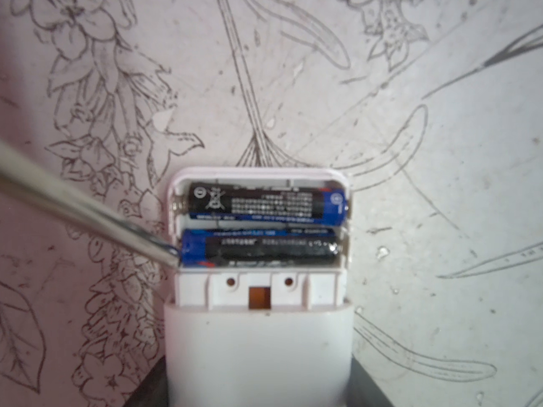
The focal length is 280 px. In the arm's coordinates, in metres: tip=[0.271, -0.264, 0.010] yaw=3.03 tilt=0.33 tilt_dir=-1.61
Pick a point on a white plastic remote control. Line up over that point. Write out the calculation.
White plastic remote control: at (257, 346)
Where the gripper would land: (255, 377)
Error right in the image ≈ 0.001 m
Error up in the image ≈ 0.020 m
Image right, in the arm's axes = (cos(yaw), sin(yaw)) = (cos(3.03), sin(3.03)) = (-0.994, 0.111)
Image up, in the arm's axes = (-sin(yaw), cos(yaw)) = (-0.111, -0.994)
Move = error right * image right + error up * image up = 0.001 * (-0.994, 0.111) + 0.020 * (-0.111, -0.994) = (-0.003, -0.020) m
Goal = tip + move = (0.271, -0.264) + (-0.003, -0.020) = (0.268, -0.284) m
Distance to move = sqrt((-0.003)^2 + (-0.020)^2) = 0.02022 m
Lined up to begin with (within 0.02 m)? 0.02022 >= 0.02, so no
